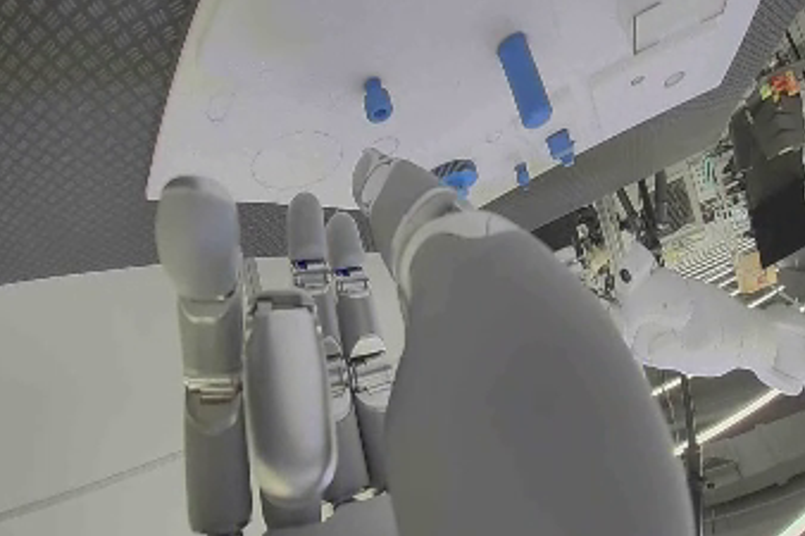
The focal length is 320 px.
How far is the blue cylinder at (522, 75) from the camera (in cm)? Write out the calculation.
Real span: about 4.4 cm
Endpoints: (508, 36), (540, 125)
Span in pixels = sqrt((540 - 508)^2 + (125 - 36)^2) = 95 px
Depth = focal length * real span / span in pixels = 320 * 4.4 / 95 = 14.8 cm
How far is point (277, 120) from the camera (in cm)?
15.9
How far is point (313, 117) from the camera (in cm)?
17.0
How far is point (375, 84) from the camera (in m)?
0.146
